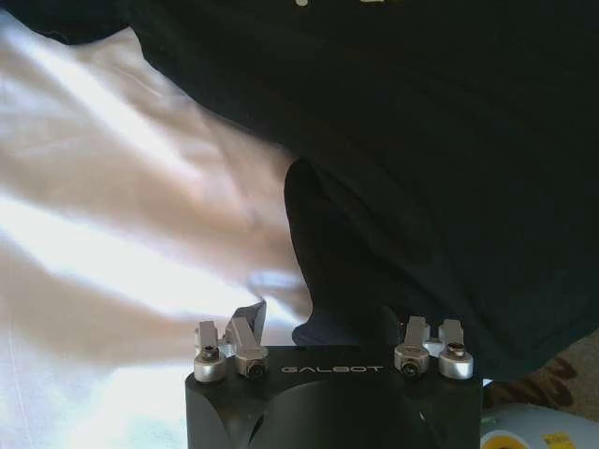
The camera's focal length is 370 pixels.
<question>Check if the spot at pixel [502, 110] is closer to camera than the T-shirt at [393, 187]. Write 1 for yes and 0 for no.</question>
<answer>0</answer>
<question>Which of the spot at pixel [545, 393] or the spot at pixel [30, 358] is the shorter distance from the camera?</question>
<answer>the spot at pixel [30, 358]</answer>
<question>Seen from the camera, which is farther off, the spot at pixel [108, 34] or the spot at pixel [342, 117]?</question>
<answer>the spot at pixel [108, 34]</answer>
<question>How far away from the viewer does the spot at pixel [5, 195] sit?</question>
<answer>around 26 centimeters</answer>
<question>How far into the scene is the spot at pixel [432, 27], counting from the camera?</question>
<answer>around 35 centimeters</answer>
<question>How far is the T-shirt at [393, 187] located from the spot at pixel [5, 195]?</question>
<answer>around 27 centimeters</answer>
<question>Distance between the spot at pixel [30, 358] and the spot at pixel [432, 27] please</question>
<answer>around 41 centimeters</answer>
